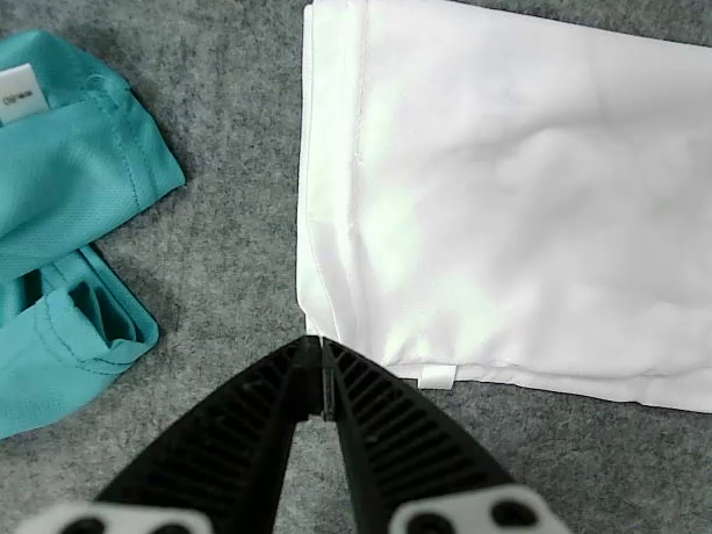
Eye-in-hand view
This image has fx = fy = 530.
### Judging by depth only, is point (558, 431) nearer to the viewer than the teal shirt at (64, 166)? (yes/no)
No.

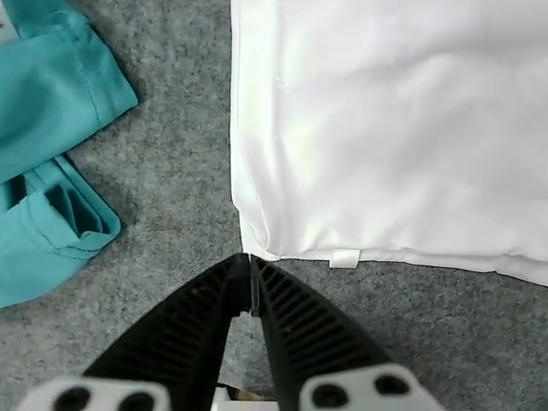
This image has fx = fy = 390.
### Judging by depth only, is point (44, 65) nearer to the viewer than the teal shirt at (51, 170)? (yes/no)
Yes.

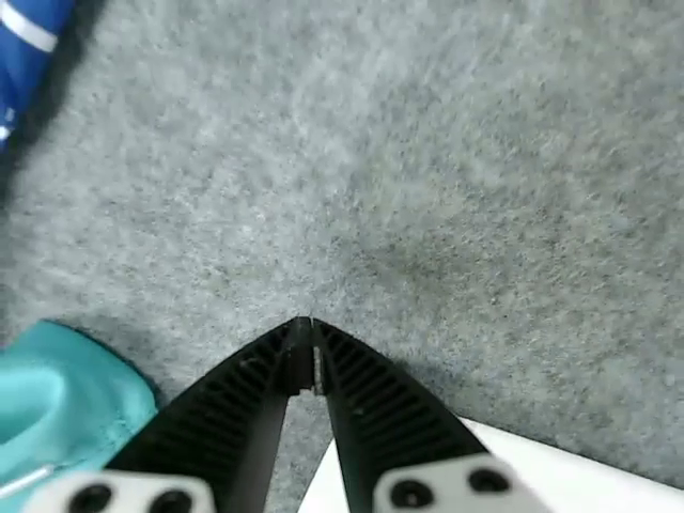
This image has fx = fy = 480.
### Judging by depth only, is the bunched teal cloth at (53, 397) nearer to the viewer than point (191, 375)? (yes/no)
Yes.

